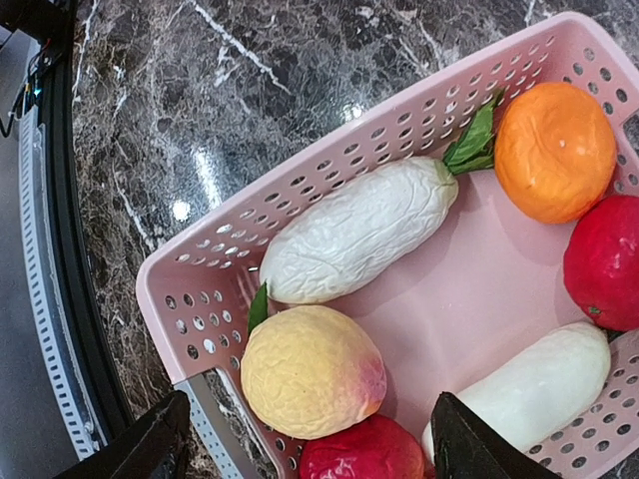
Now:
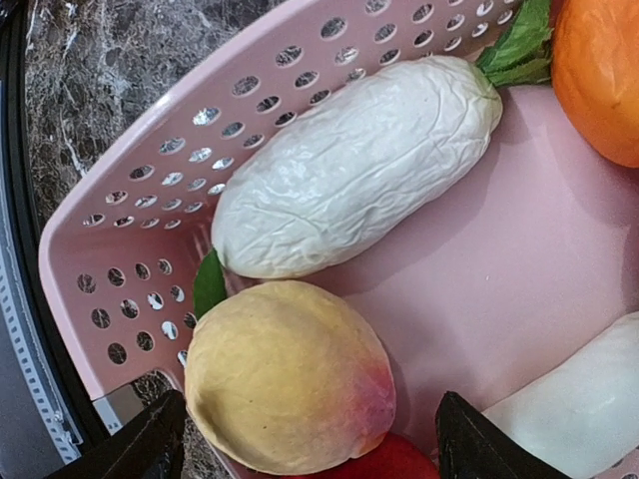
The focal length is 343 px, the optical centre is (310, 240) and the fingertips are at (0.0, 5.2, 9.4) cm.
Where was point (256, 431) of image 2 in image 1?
[298, 394]
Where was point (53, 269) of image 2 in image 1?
[149, 290]
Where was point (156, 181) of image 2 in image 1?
[229, 234]
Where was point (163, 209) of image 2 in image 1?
[225, 253]
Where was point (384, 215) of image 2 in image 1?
[378, 261]
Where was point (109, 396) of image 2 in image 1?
[189, 380]
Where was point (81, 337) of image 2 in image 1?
[169, 338]
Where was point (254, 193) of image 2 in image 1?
[296, 246]
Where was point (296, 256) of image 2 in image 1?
[321, 288]
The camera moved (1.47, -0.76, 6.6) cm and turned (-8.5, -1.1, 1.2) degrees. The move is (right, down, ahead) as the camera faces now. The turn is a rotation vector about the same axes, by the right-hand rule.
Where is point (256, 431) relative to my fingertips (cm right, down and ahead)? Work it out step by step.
Match in image 1: (298, 394)
Lens distortion: noticeable, but triangulation still works here
With the camera's turn undone = (298, 394) rotated by (8.5, 1.1, -1.2) degrees = (308, 336)
Parallax in y = 336 − 431 = -95 px
Pixels from centre = 336 − 240 = 96 px
Depth = (focal length × move down − pixels from centre × move ahead) ÷ parallax = (343 × (-0.76) − 96 × 6.6) ÷ (-95) = (-260.68 − 633.6) ÷ (-95) = -894.28 ÷ (-95) = 9.4 cm
Right of the camera ≈ -1.7 cm
Down from the camera ≈ 5.9 cm
From the fingertips = (right, down, depth) − fingertips = (-1.7, 5.9, 9.4) − (0.0, 5.2, 9.4) = (-1.7, 0.7, 0.0) cm
Is that point where the fingertips would close? yes
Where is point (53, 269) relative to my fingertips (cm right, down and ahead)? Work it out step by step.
Match in image 1: (149, 290)
Lens distortion: too large to triangulate
Estimated depth ≈ 10.1 cm
Right of the camera ≈ -9.4 cm
Down from the camera ≈ 1.1 cm
From the fingertips = (right, down, depth) − fingertips = (-9.4, 1.1, 10.1) − (0.0, 5.2, 9.4) = (-9.4, -4.1, 0.7) cm
Is that point where the fingertips would close? no
